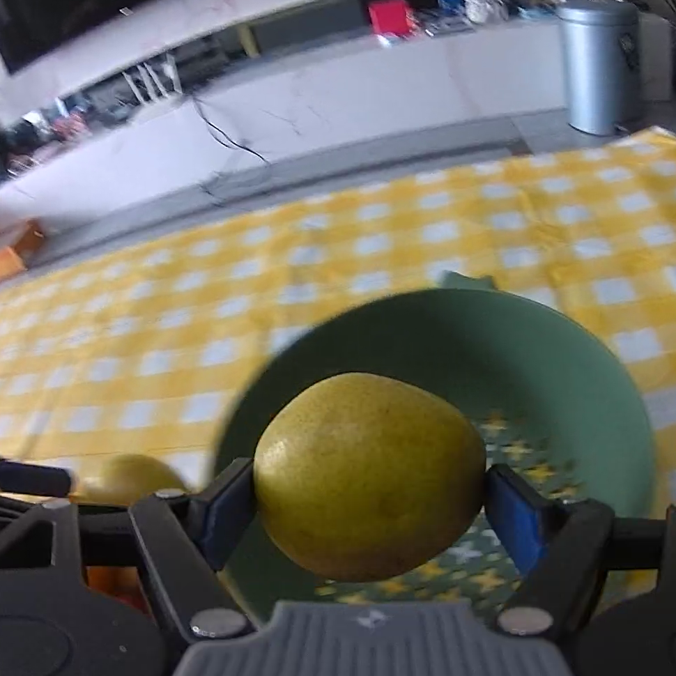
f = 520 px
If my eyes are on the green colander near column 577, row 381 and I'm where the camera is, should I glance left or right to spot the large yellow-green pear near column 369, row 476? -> left
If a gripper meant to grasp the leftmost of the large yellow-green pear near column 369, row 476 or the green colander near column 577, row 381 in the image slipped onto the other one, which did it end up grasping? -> the green colander
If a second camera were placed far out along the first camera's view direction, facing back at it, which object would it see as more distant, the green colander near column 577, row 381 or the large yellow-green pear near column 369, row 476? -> the large yellow-green pear
